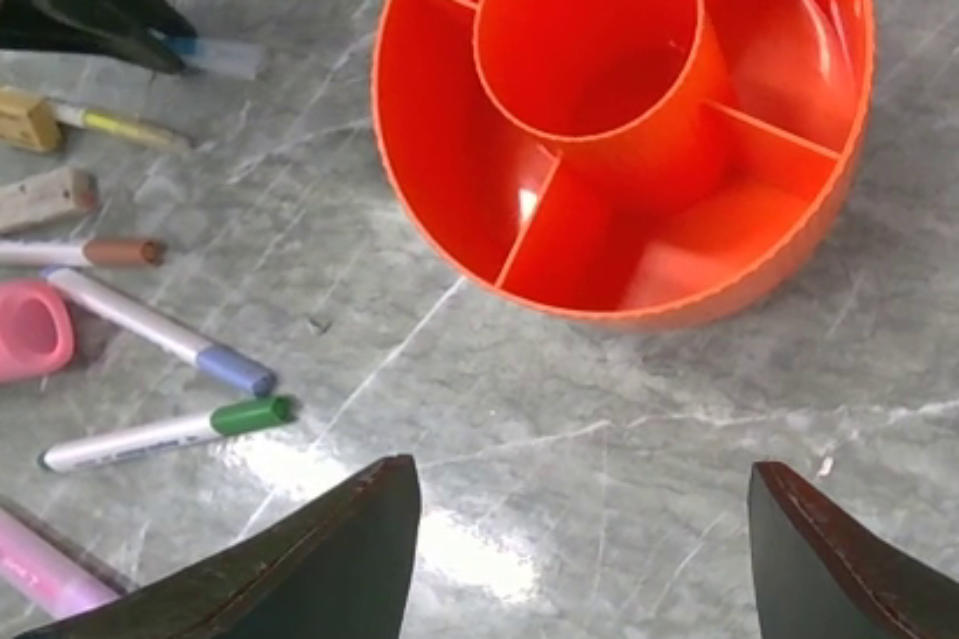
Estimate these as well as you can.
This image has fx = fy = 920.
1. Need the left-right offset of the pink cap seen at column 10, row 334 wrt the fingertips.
left 24.7 cm
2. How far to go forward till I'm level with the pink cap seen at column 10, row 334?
around 17.0 cm
